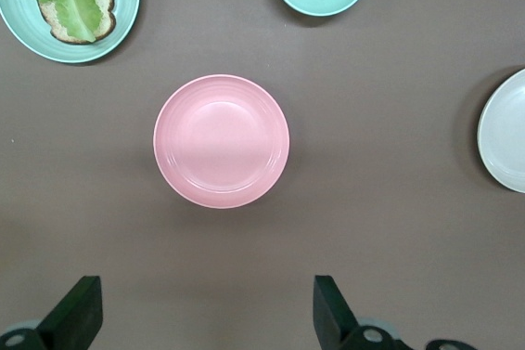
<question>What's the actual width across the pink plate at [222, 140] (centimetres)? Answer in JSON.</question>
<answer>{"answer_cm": 19.7}</answer>
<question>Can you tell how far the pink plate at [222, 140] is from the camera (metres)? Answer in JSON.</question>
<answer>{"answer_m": 0.543}</answer>
